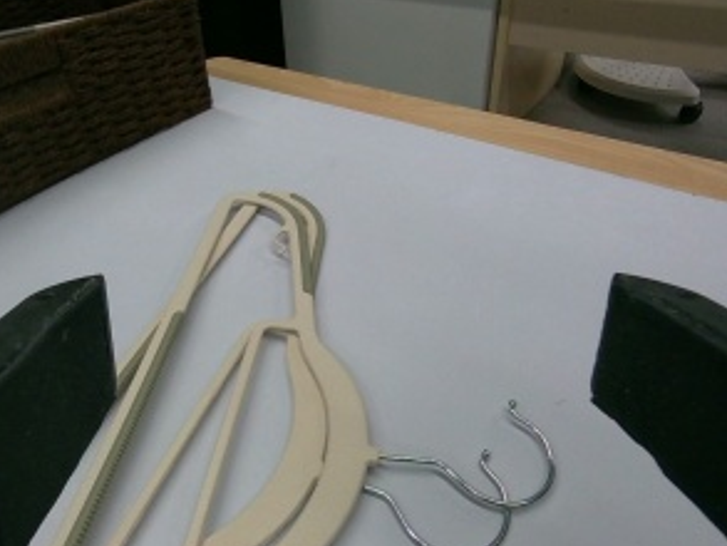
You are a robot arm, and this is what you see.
Of the two, point <363, 366> and point <298, 95>, which one is farther back? Point <298, 95> sits farther back.
Of the two, point <284, 512> and point <507, 184>, which one is farther back? Point <507, 184> sits farther back.
Of the two, point <480, 440> and point <346, 78>, which one is farther back? Point <346, 78> sits farther back.
Point <346, 78> to point <480, 440>, how far in millimeters? A rough figure will do. roughly 1644 millimeters
Estimate the camera's range to point <316, 241>. (in millimeters) A rough figure will do. The camera is 370 millimeters from point <316, 241>.
Give the 3D distance separating point <316, 241> and point <363, 366>. (in millimeters) A rough figure will do. Looks like 110 millimeters.
